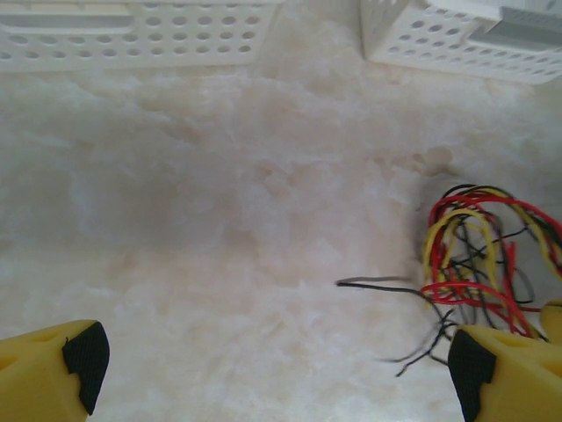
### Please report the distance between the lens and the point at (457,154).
297 mm

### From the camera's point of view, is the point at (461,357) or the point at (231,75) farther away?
the point at (231,75)

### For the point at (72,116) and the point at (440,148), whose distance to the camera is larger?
the point at (440,148)

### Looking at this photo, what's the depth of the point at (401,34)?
254 mm

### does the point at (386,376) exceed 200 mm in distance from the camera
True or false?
true

